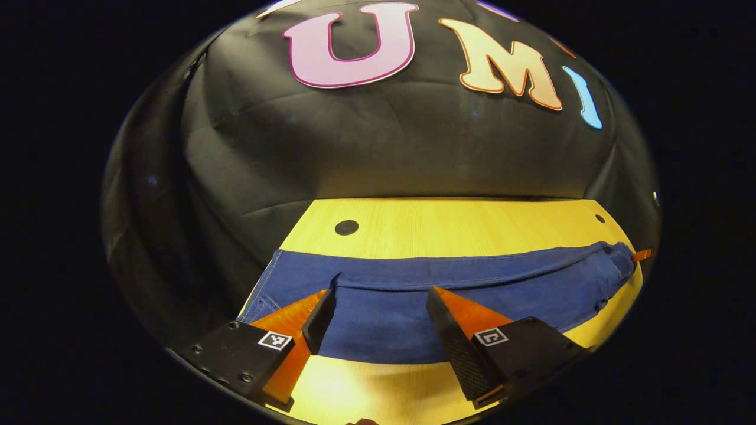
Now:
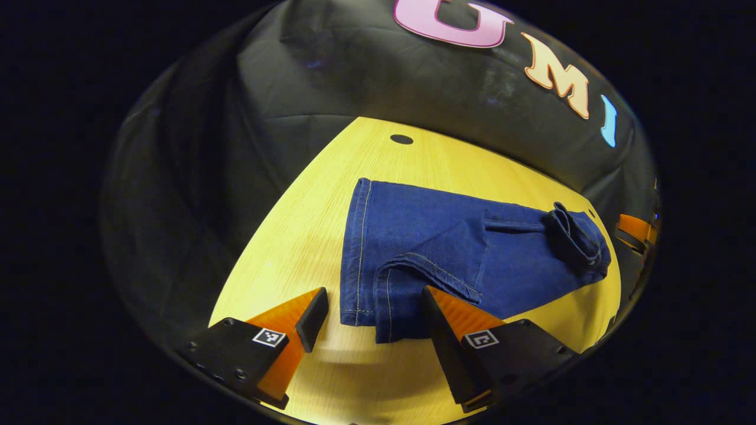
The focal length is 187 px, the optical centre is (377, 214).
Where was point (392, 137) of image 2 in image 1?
[337, 227]
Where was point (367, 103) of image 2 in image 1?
[315, 183]
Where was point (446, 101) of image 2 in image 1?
[386, 162]
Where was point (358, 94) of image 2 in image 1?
[302, 177]
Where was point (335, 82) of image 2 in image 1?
[277, 171]
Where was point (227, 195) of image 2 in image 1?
[229, 282]
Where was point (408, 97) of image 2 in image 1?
[347, 169]
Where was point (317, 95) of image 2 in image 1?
[268, 187]
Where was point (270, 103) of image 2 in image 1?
[234, 201]
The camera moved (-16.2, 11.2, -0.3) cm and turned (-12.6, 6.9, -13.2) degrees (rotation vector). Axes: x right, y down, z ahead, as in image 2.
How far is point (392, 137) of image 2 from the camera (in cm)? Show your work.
Same point in image 1: (337, 227)
Lens distortion: too large to triangulate
Depth ≈ 39.3 cm
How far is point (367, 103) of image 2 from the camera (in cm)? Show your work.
Same point in image 1: (315, 183)
Lens distortion: too large to triangulate
Depth ≈ 42.6 cm
